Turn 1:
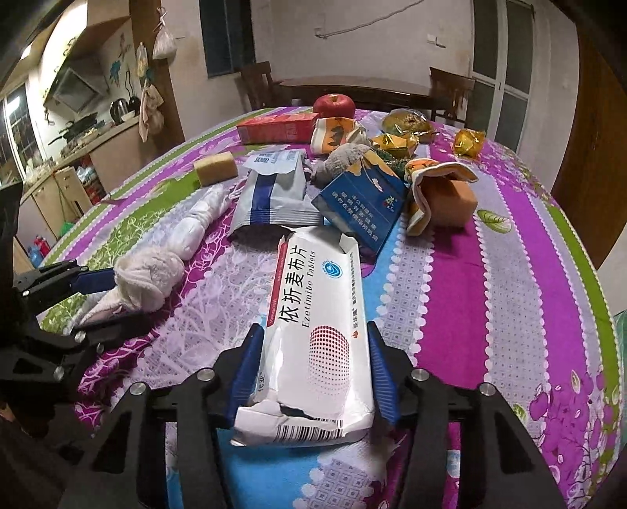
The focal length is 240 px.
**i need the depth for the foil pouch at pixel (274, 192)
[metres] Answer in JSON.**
{"answer_m": 0.170}

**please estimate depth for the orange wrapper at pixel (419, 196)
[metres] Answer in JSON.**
{"answer_m": 0.157}

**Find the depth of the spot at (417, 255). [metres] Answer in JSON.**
{"answer_m": 0.166}

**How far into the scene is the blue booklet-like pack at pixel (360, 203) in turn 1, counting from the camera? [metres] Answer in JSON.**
{"answer_m": 0.168}

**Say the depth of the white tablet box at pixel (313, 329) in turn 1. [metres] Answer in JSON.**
{"answer_m": 0.109}

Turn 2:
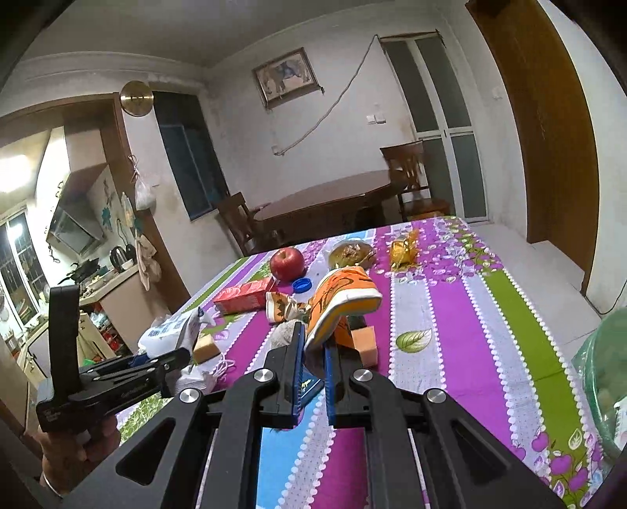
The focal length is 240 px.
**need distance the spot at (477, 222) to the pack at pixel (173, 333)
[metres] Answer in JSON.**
{"answer_m": 2.812}

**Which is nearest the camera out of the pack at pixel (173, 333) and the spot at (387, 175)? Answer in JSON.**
{"answer": "pack at pixel (173, 333)"}

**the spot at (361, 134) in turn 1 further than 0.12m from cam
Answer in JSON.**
{"answer": true}

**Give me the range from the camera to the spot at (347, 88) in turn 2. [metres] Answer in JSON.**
{"answer_m": 1.837}

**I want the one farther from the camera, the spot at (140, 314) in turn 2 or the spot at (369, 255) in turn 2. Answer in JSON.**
{"answer": "spot at (140, 314) in turn 2"}

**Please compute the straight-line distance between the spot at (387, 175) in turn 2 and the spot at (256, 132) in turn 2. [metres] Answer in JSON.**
{"answer_m": 1.508}

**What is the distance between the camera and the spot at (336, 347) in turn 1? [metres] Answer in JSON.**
{"answer_m": 0.107}

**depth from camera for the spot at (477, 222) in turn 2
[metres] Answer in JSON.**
{"answer_m": 2.172}

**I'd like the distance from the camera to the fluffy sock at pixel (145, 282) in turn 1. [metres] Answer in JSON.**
{"answer_m": 0.121}

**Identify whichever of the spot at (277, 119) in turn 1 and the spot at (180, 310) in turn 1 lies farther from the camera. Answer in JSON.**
{"answer": "spot at (277, 119) in turn 1"}

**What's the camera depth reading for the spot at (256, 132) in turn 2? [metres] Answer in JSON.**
{"answer_m": 2.238}

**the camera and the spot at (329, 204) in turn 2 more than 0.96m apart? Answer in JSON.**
{"answer": true}

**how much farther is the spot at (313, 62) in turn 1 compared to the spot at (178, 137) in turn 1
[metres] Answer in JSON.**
{"answer_m": 0.454}

